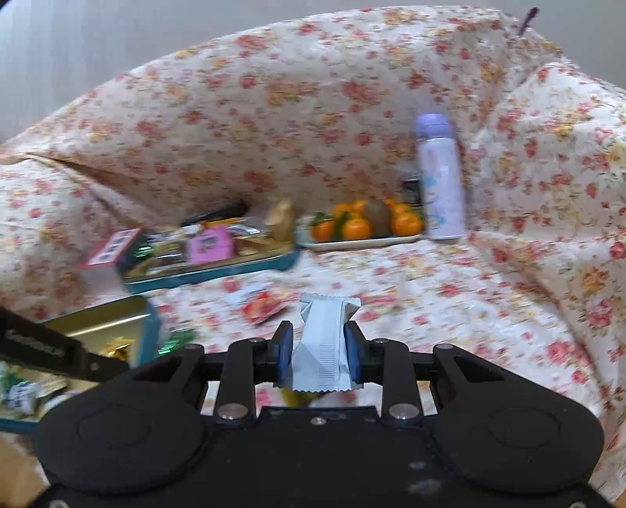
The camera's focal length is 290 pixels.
If you stretched a string from the spot at (160, 69) straight to the spot at (159, 337), how long would it be (cm)? Just the number. 46.6
Which is closer to the camera if you compare the spot at (89, 143) and the spot at (159, 337)? spot at (159, 337)
How distant is the spot at (89, 143) from the spot at (421, 187) (cm)? Just the number. 64.0
How far does the spot at (234, 277) lie from the point of view of this shot (cm)? Just the number. 39.0
